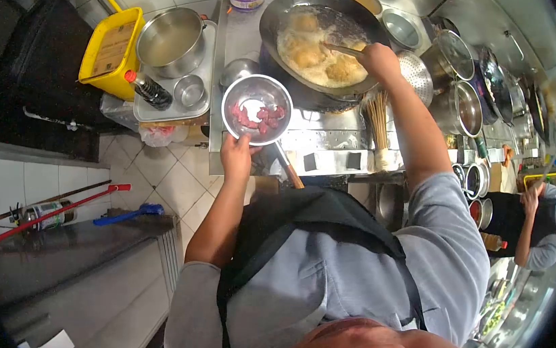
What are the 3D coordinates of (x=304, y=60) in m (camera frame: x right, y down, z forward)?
(0.083, -0.343, 0.566)

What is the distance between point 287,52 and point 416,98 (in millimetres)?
419

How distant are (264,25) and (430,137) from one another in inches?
21.89

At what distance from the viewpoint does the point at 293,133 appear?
0.704 metres

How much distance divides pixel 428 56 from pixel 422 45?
232mm

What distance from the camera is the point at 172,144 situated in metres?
1.326

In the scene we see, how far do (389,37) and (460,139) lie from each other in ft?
1.969

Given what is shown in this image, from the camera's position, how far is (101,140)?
119.4cm

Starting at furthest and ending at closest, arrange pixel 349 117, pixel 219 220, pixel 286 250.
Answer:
pixel 349 117
pixel 219 220
pixel 286 250

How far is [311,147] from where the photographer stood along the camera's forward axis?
0.701m

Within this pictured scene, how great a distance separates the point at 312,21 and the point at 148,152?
52.14 inches

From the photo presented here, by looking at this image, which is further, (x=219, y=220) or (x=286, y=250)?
(x=219, y=220)

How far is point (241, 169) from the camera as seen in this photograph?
429 mm

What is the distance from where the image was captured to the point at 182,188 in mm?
1360

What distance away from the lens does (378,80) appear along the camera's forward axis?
367 millimetres

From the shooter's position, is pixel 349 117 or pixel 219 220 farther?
pixel 349 117

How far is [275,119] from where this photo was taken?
1.734 ft

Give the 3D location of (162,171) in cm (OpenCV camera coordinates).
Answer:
(-80.6, 0.1, 130.2)

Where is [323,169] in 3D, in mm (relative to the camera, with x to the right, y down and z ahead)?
(149, -15, 672)

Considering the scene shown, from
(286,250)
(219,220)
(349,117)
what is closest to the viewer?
(286,250)

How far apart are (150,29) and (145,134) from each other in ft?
1.528

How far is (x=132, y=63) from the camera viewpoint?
67.4 centimetres
